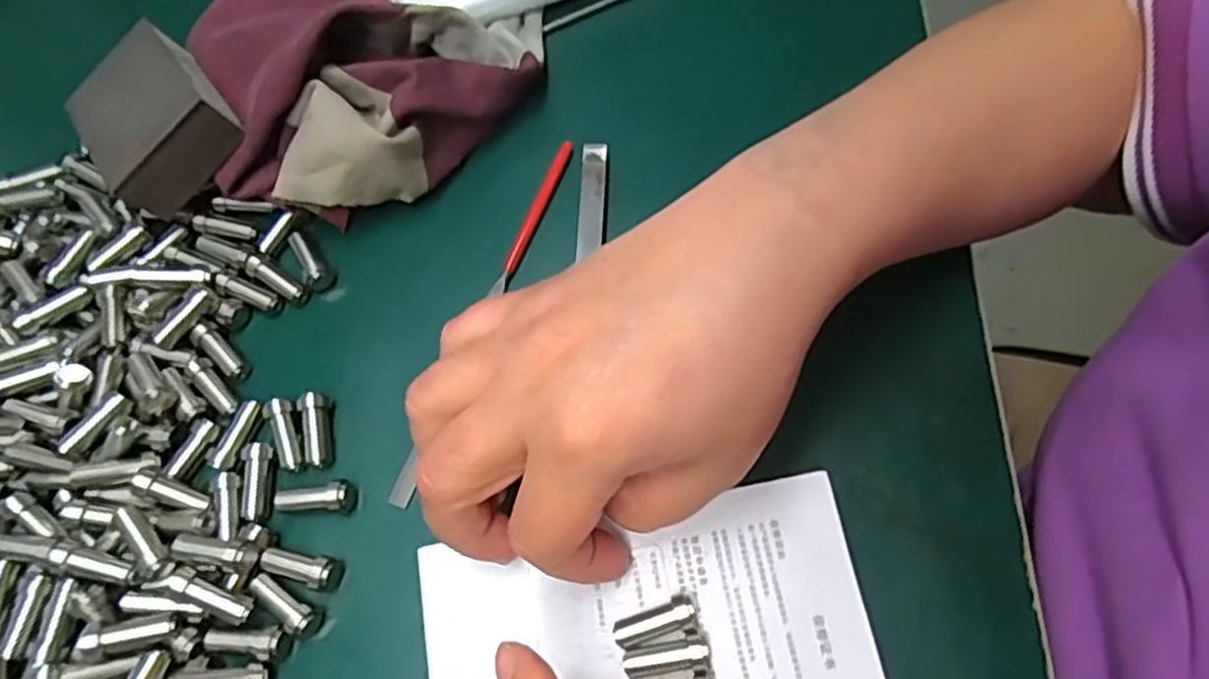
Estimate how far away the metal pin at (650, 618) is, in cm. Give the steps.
Edge pixels: (614, 640), (694, 604)
Actual size ~ 2.8 cm
Apparent size = sqrt((694 - 614)**2 + (640 - 604)**2) = 88 px
Focal length ~ 750 px
Depth = focal length * actual size / apparent size = 750 * 2.8 / 88 = 23.9 cm
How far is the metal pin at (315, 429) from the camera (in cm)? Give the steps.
Edge pixels: (315, 392), (315, 468)
Actual size ~ 2.7 cm
Apparent size = 468 - 392 = 76 px
Depth = focal length * actual size / apparent size = 750 * 2.7 / 76 = 26.6 cm
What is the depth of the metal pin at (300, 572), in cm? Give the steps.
Edge pixels: (258, 561), (341, 577)
Actual size ~ 2.8 cm
Apparent size = sqrt((341 - 258)**2 + (577 - 561)**2) = 85 px
Depth = focal length * actual size / apparent size = 750 * 2.8 / 85 = 24.7 cm
